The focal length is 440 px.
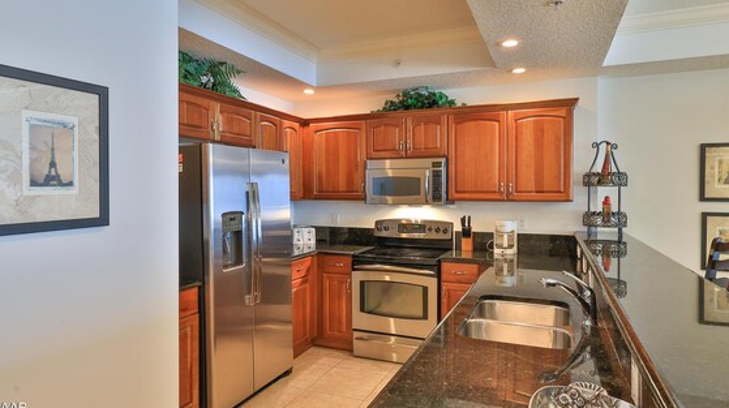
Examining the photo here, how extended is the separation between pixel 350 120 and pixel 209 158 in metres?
1.83

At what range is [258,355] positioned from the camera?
3.13 metres

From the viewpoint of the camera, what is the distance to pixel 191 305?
267 centimetres

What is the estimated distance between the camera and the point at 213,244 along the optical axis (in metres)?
2.73

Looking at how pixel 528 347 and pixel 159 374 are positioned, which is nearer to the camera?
pixel 528 347

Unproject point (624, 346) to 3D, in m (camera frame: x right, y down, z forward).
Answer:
(0.90, 0.49, 1.55)

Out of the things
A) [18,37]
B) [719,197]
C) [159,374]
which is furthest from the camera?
[719,197]

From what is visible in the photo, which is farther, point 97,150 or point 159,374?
point 159,374

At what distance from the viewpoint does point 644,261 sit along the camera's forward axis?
2.24m

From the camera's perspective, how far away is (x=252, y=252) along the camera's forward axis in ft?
10.0

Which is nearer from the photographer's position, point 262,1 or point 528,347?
point 528,347

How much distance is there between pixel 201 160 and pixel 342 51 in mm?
1806

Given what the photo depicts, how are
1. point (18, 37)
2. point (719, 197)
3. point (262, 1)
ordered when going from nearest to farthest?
1. point (18, 37)
2. point (262, 1)
3. point (719, 197)

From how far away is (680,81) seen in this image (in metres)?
3.52

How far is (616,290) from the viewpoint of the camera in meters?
1.57

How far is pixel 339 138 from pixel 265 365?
218 cm

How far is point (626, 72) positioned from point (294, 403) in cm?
357

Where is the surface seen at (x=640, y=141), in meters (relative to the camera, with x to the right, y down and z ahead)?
(2.26, -0.51, 3.65)

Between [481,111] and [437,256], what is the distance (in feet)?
4.32

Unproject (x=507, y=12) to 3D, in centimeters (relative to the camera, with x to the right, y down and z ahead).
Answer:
(74, -99, 228)

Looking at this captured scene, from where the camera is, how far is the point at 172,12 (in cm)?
206

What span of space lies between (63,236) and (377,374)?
2619 millimetres

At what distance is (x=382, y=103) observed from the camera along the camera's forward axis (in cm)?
442
